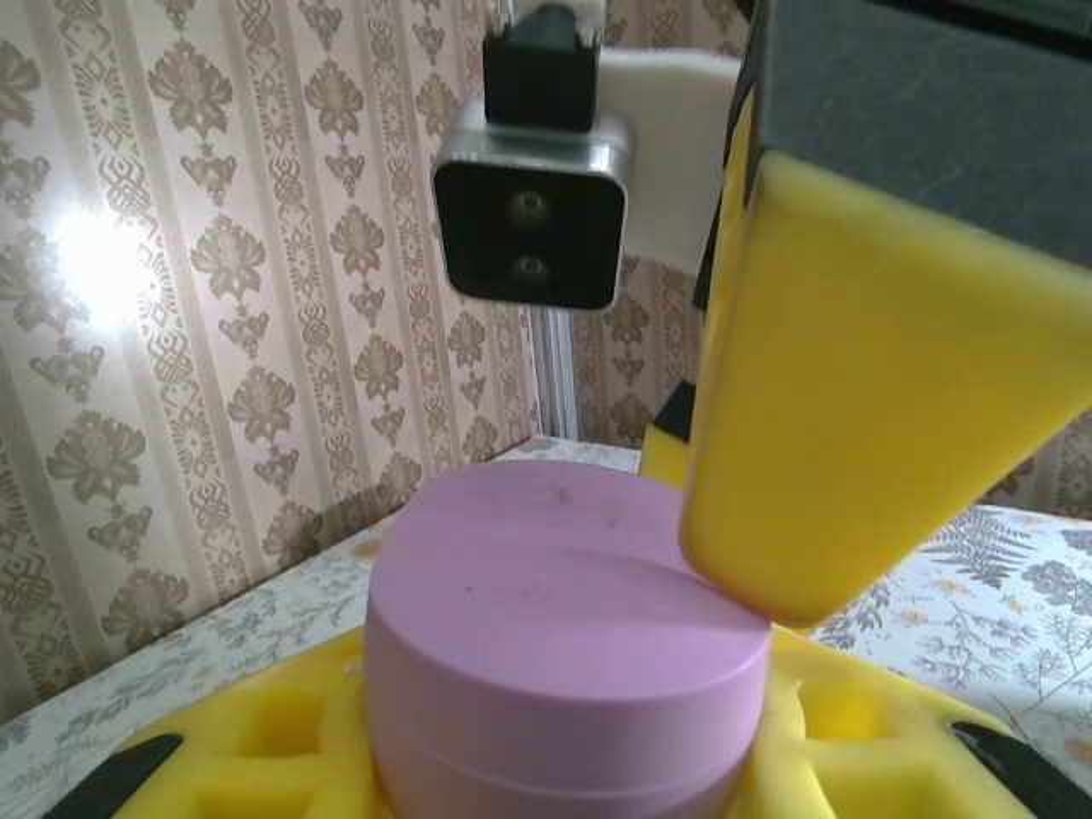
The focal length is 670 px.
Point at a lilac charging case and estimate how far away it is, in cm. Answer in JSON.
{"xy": [558, 673], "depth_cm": 4.9}
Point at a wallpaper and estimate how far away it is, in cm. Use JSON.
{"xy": [244, 359], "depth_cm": 60.2}
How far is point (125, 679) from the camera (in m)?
0.50
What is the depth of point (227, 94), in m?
0.56
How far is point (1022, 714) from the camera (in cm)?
39.1
